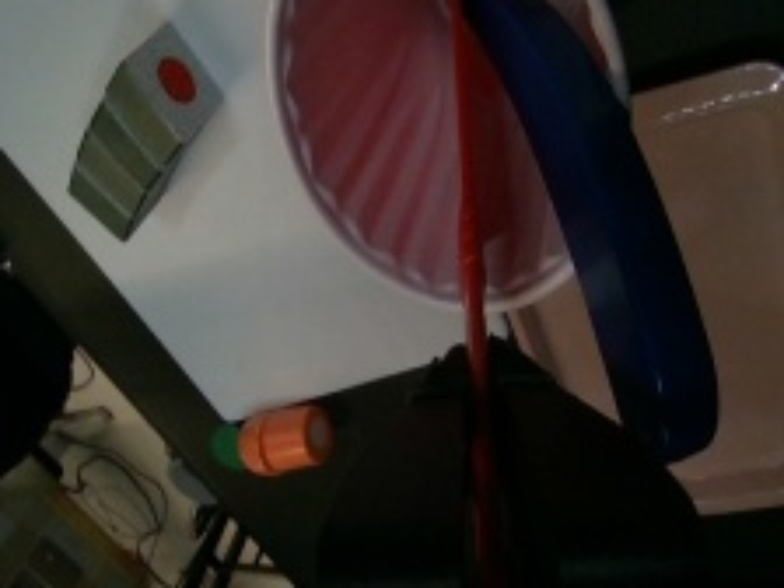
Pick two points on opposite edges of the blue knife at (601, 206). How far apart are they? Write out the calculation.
True size ≈ 2.1 cm
Edge pixels: (562, 221), (651, 188)
Apparent size = √((651 − 562)² + (221 − 188)²) = 95 px
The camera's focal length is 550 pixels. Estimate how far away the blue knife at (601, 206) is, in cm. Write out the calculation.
Distance = focal length × true size / apparent size = 550 × 2.1 / 95 = 12.2 cm
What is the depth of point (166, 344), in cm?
44.1
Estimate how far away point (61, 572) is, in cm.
206.9
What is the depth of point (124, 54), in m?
0.302
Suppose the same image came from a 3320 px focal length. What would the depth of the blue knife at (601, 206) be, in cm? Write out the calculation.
Distance = focal length × true size / apparent size = 3320 × 2.1 / 95 = 73.4 cm
